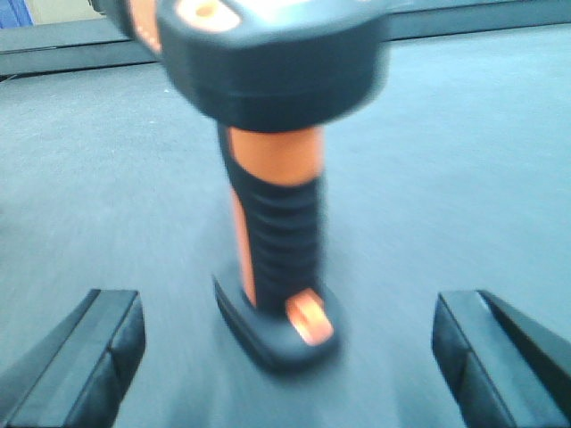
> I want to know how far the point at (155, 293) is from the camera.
26.9 cm
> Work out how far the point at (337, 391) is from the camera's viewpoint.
20.3 cm
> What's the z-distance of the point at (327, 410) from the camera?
19.5 cm
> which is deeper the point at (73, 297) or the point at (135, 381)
the point at (73, 297)
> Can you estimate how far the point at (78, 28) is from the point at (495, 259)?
75.2 cm
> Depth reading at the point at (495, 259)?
27.3 cm
